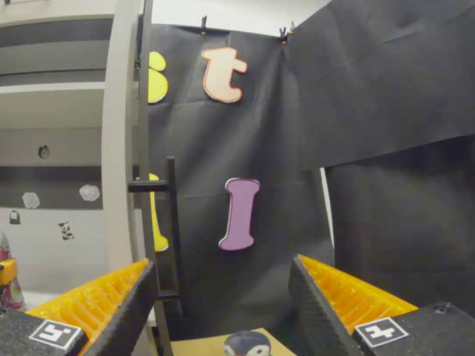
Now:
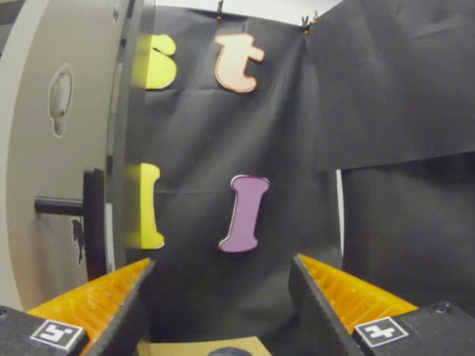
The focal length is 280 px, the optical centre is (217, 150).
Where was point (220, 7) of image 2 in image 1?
[204, 23]
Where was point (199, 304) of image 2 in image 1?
[205, 302]
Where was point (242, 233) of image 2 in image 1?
[239, 232]
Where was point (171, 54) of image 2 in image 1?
[161, 70]
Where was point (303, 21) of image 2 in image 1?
[280, 32]
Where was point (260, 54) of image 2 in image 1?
[243, 66]
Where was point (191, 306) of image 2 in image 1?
[197, 304]
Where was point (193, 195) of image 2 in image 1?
[191, 200]
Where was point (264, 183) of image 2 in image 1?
[255, 184]
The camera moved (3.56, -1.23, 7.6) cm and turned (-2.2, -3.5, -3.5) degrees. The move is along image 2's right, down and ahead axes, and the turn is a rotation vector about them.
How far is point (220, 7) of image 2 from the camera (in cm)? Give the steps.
In image 1: (204, 23)
Lens distortion: too large to triangulate
Depth ≈ 103.3 cm
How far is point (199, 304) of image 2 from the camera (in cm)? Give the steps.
In image 1: (205, 302)
Lens distortion: too large to triangulate
Depth ≈ 84.9 cm
